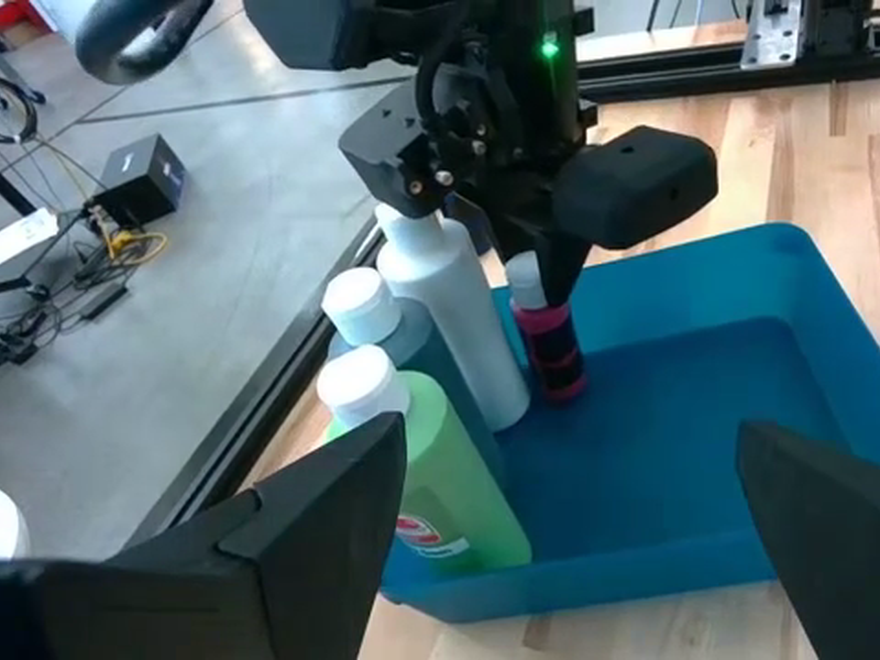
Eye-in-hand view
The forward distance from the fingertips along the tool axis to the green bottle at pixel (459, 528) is 11 centimetres.
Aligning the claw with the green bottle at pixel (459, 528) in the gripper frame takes 4 centimetres left and 11 centimetres down.
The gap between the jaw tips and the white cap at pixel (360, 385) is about 11 centimetres.
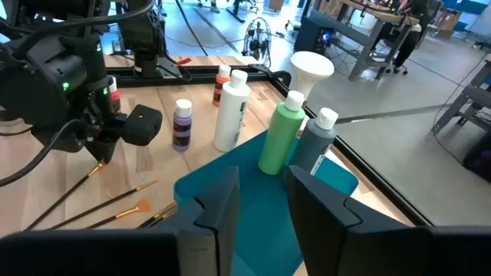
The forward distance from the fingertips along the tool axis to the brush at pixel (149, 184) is 25 centimetres.
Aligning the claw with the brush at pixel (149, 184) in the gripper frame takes 17 centimetres left and 16 centimetres down.
